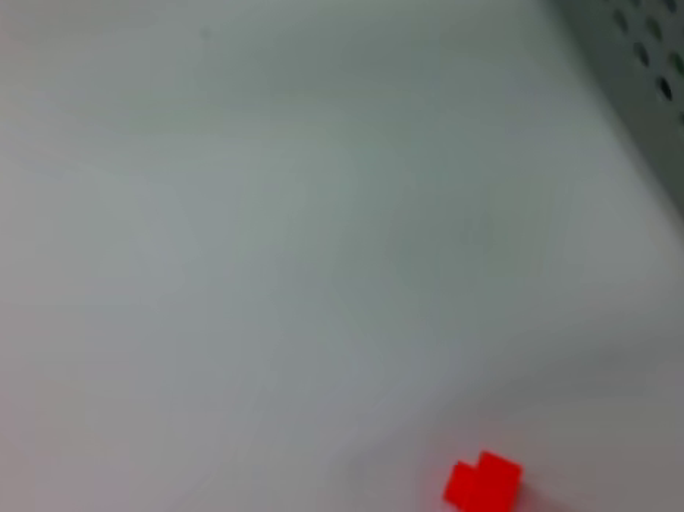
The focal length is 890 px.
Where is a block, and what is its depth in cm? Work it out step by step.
Position in the image: (482, 481)
Endpoints: (446, 481), (520, 481)
Span in the image = 520 - 446 = 74 px
True span ≈ 1.6 cm
Distance from the camera = focal length * true span / span in the image = 890 * 1.6 / 74 = 19.2 cm
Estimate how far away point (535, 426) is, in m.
0.218
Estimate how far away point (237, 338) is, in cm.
23.1
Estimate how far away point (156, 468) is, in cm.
21.7
